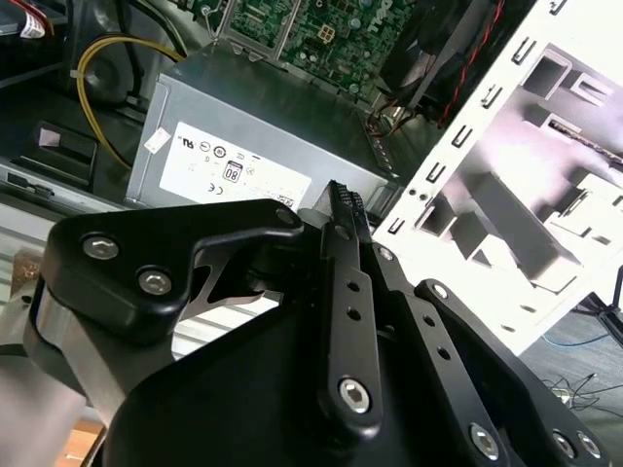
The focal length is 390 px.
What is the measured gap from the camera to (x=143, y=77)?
1.093ft

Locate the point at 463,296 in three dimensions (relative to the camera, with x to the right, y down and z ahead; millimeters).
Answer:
(192, 81, 481)

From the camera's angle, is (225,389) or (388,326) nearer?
(225,389)

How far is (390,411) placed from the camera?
0.237ft

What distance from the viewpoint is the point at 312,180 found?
8.65 inches

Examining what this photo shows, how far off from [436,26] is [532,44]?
0.194 ft

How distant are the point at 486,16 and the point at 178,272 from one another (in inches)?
7.03

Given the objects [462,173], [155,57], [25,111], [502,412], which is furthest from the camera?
[462,173]

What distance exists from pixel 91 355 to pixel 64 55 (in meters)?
0.338

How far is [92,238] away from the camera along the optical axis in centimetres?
7.6

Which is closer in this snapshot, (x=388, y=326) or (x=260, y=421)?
(x=260, y=421)

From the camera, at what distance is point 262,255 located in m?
0.108

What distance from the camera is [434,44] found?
0.206 m

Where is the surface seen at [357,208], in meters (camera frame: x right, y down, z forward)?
(0.018, -0.009, 0.151)

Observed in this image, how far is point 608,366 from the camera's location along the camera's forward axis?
6.205 feet

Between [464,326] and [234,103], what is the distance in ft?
0.516

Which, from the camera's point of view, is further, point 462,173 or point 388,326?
point 462,173

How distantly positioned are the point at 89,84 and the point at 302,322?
0.349 m

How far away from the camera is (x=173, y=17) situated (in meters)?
0.307

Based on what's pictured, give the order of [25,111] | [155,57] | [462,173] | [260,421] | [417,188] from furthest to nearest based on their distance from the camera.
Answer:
[462,173] > [155,57] > [25,111] > [417,188] > [260,421]

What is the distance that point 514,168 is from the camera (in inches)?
15.00

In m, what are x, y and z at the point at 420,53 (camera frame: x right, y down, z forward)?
(0.068, -0.111, 0.237)

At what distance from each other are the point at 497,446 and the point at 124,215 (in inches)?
3.41
